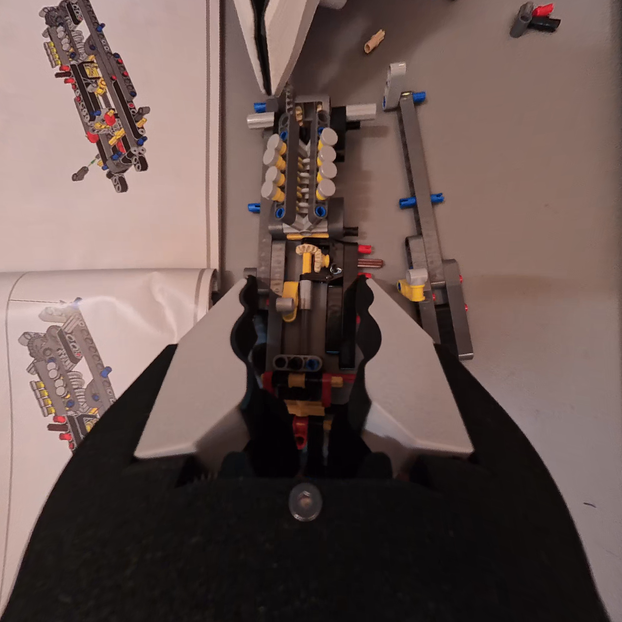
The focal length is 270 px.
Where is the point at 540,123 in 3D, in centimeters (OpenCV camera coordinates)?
(13.6, -11.1, 16.1)

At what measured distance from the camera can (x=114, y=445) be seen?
0.062m

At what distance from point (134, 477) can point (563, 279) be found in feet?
0.678

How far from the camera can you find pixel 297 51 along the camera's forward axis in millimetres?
134

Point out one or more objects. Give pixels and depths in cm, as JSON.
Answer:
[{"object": "separate grey side beam assembly", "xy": [424, 216], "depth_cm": 15.2}, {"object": "long Lego chassis", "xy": [303, 185], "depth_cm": 13.9}, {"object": "tan pin", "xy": [374, 41], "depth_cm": 16.6}, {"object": "open instruction booklet", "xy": [91, 216], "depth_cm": 16.5}, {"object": "grey connector", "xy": [531, 20], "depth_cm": 16.4}]

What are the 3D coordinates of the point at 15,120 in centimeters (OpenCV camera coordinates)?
(-19.0, -12.2, 17.5)

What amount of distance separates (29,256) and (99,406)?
10.2 centimetres

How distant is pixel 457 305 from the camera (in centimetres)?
14.5

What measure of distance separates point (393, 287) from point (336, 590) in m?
0.135

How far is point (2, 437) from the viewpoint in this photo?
145 millimetres

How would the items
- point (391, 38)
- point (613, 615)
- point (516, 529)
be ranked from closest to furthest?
1. point (516, 529)
2. point (613, 615)
3. point (391, 38)

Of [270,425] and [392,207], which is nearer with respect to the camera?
[270,425]

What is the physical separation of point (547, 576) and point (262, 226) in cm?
15.8

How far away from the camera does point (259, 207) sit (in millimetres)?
159

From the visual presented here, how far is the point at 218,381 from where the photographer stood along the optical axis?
7.9cm

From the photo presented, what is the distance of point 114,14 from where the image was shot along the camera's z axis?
181 mm

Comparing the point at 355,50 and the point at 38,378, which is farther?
the point at 355,50

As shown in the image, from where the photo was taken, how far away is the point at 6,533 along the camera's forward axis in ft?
0.476
